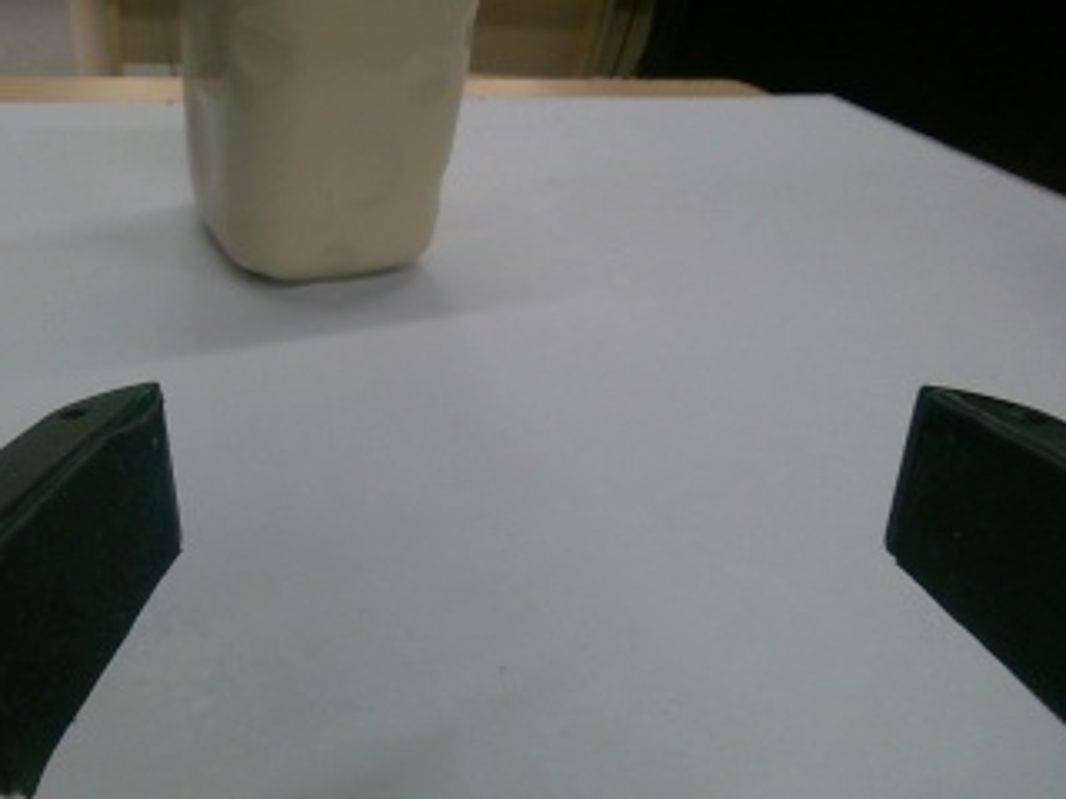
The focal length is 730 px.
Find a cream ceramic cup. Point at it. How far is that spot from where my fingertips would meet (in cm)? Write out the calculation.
Where the fingertips would meet: pixel (520, 412), depth ≈ 11.2 cm
Cream ceramic cup: pixel (324, 78), depth ≈ 21.4 cm
Forward = object depth - fingertip depth = 21.4 - 11.2 = 10.2 cm
Right of the fingertips ≈ -4.9 cm
Down from the fingertips ≈ -9.7 cm
Distance = √(forward² + right² + down²) = √(10.2² + (-4.9)² + (-9.7)²) = 14.9 cm
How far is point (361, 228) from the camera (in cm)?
25.6
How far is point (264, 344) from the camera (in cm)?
23.9
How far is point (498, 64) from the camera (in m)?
1.830
